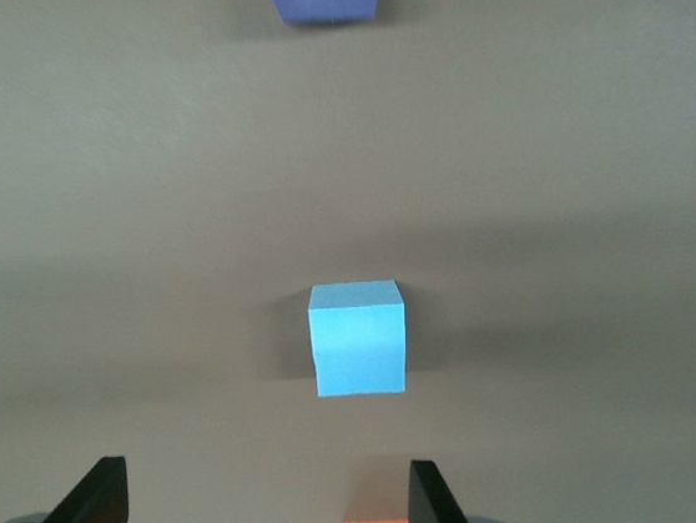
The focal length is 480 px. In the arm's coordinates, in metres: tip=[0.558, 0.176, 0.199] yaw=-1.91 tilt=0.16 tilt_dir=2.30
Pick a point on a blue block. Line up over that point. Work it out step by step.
Blue block: pixel (356, 317)
Where the gripper would land: (308, 305)
Error right in the image ≈ 0.033 m
Error up in the image ≈ 0.011 m, ignoring height (the point only appears below the landing spot because of the viewpoint)
Image right, in the arm's axes = (cos(yaw), sin(yaw)) = (cos(-1.91), sin(-1.91)) = (-0.333, -0.943)
Image up, in the arm's axes = (-sin(yaw), cos(yaw)) = (0.943, -0.333)
Move = error right · image right + error up · image up = 0.033 · (-0.333, -0.943) + 0.011 · (0.943, -0.333) = (-0.001, -0.035) m
Target = tip + move = (0.558, 0.176) + (-0.001, -0.035) = (0.557, 0.141) m
Distance to move = √((-0.001)² + (-0.035)²) = 0.035 m
Lined up to begin with (within 0.02 m)? 0.035 ≥ 0.02, so no
